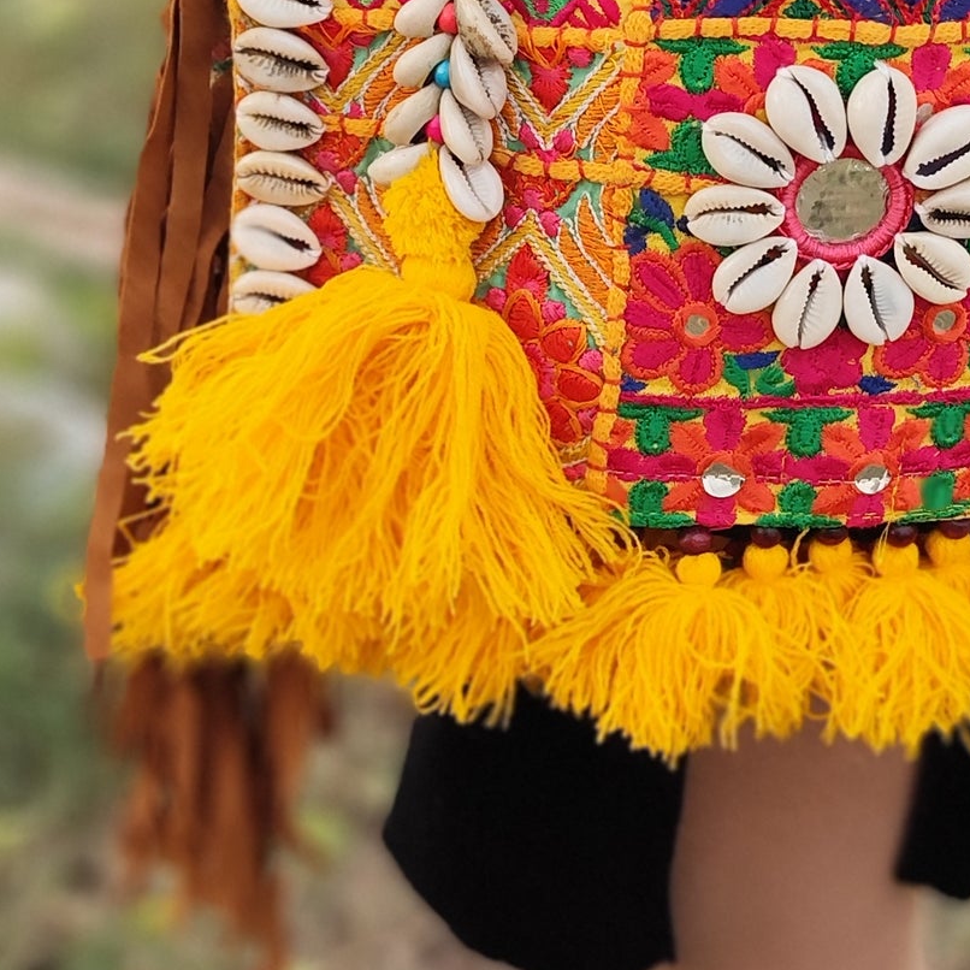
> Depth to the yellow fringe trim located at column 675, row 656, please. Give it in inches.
about 28.1in
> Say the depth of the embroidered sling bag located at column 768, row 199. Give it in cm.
about 70.3cm
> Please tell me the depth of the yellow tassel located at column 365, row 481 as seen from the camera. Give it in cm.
about 71.1cm
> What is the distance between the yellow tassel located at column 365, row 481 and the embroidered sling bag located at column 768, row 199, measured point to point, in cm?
about 10.4cm
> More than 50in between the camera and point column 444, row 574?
no
